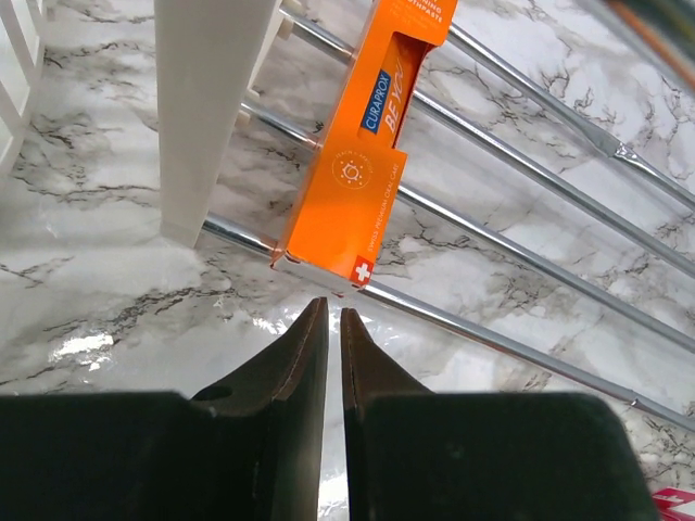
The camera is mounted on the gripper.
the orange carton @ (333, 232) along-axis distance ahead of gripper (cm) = 3.3
